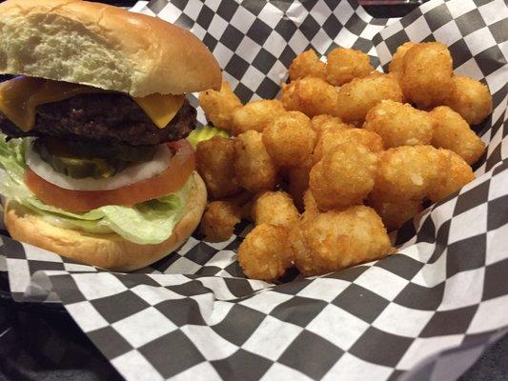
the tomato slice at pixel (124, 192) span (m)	0.081
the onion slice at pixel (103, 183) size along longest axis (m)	0.069
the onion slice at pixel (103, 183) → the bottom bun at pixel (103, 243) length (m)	0.032
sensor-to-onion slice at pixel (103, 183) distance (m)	0.426
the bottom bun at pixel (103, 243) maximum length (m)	0.096
